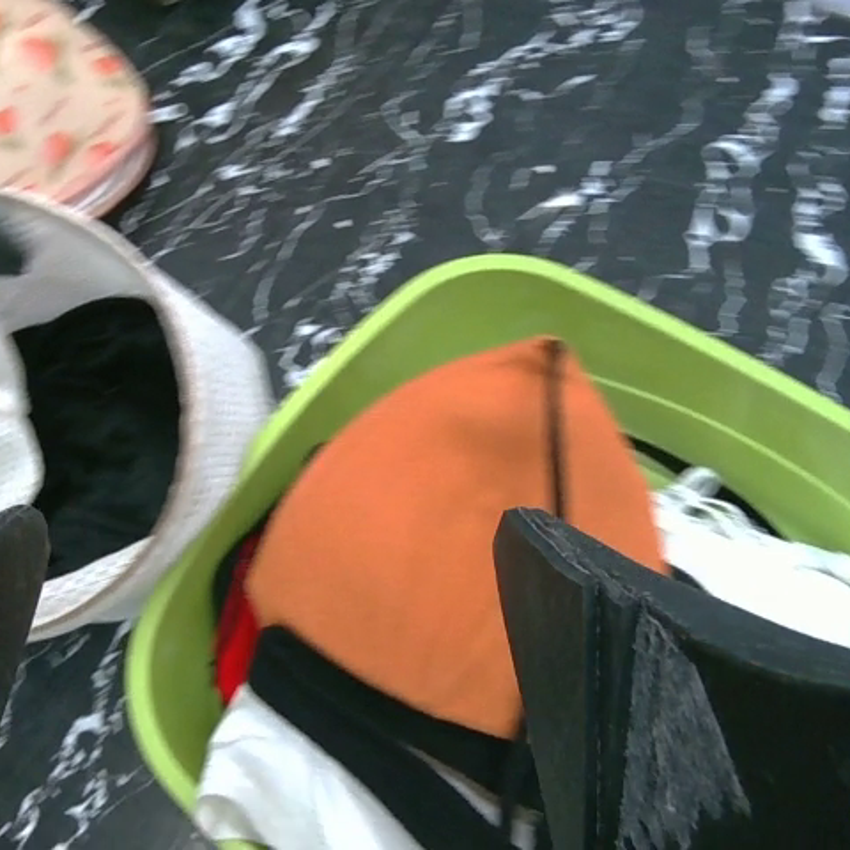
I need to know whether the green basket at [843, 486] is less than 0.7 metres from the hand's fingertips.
yep
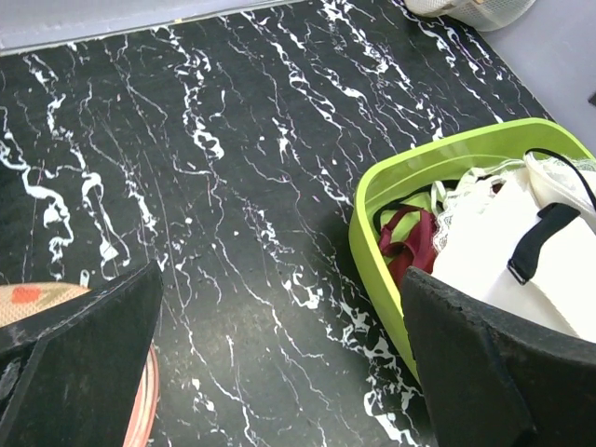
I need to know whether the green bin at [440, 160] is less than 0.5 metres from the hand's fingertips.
yep
